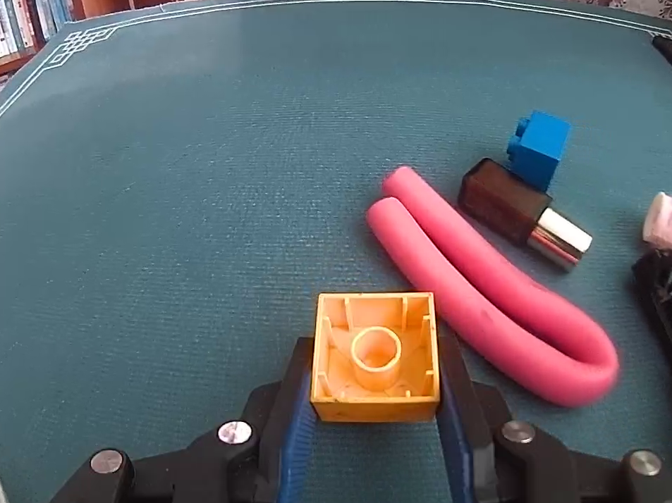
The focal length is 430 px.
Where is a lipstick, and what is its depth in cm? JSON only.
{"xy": [517, 211], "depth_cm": 16.4}
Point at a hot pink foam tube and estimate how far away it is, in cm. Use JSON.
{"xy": [568, 367], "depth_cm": 12.1}
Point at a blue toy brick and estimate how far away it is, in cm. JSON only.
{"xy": [537, 144], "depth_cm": 17.0}
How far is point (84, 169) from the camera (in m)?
0.205
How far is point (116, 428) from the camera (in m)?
0.119
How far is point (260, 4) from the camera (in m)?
0.355
